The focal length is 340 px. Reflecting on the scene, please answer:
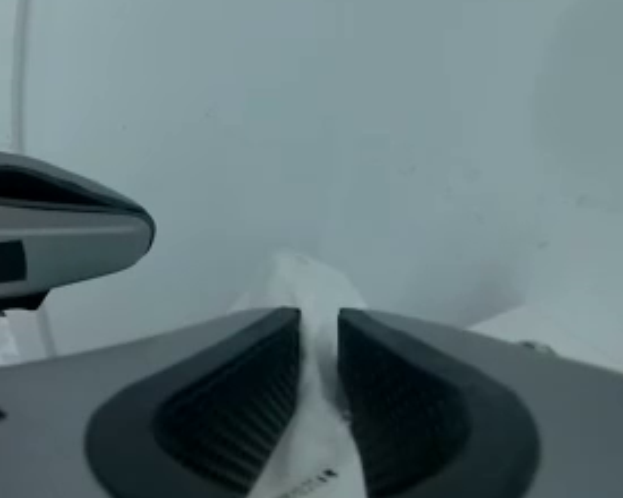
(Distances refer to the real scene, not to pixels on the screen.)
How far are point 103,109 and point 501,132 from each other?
0.885 meters

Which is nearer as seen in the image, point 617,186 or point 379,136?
point 617,186

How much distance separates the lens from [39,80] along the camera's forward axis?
64.7cm

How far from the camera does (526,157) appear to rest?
0.431 m

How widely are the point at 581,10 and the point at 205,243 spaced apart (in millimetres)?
1000

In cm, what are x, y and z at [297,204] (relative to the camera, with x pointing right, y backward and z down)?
(-4.2, -103.9, -13.1)

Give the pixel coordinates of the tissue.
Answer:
[297, 440]

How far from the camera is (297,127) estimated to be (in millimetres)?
930

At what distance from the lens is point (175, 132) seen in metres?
0.823

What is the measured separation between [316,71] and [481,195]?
0.610 metres

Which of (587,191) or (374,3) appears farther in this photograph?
(374,3)

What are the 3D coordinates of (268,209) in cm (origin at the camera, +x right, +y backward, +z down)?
(-12.8, -101.1, -11.4)

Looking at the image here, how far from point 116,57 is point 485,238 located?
35.63 inches

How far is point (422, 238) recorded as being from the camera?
67.3 cm

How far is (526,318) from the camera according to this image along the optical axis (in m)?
0.464

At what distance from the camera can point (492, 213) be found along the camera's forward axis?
1.665 ft

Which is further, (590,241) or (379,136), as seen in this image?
(379,136)

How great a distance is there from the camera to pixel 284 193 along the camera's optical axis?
1008 millimetres
